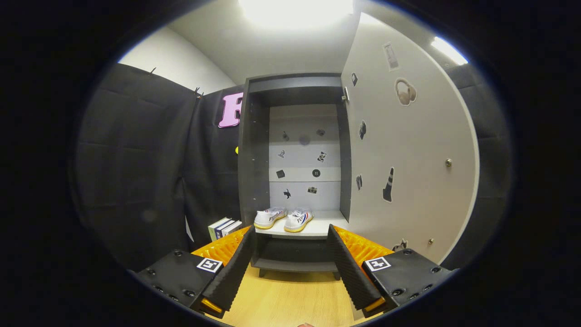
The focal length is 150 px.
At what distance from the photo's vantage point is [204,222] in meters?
0.862

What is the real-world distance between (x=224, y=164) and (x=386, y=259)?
3.173ft

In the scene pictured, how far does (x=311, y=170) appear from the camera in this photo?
2.295 ft

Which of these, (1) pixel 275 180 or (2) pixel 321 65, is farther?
(2) pixel 321 65

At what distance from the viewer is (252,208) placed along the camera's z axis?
0.486 m

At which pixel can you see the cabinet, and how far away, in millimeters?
(254,159), 529 millimeters

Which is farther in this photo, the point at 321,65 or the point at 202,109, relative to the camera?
the point at 321,65

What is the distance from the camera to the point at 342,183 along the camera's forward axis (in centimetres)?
65.1

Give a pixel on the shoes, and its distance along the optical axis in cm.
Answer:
(297, 221), 45.8 cm

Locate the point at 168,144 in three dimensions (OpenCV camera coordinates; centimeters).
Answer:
(-87.0, -19.6, 73.3)

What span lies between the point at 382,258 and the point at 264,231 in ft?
1.438

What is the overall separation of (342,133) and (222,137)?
2.456 ft

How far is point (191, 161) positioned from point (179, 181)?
0.190 meters

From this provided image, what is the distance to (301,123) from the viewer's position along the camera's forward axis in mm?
718

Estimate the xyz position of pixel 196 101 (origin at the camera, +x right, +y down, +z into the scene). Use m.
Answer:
(-0.817, -0.651, 0.918)

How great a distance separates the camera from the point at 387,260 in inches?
2.52

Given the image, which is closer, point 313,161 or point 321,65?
point 313,161

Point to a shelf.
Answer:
(317, 229)

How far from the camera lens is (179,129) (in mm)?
828

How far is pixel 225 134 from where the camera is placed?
0.886 m
